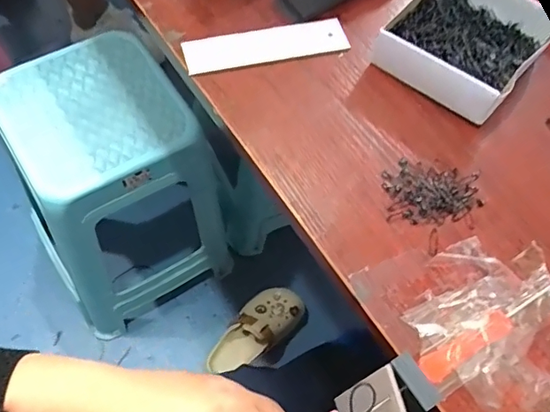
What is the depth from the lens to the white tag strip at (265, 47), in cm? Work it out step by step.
Edges: (185, 59), (345, 33)
Physical span parallel to the image plane ≈ 12.2 cm
Span in pixels = sqrt((345 - 185)^2 + (59 - 33)^2) = 162 px
Focal length ≈ 490 px
Depth = focal length * physical span / span in pixels = 490 * 12.2 / 162 = 36.9 cm
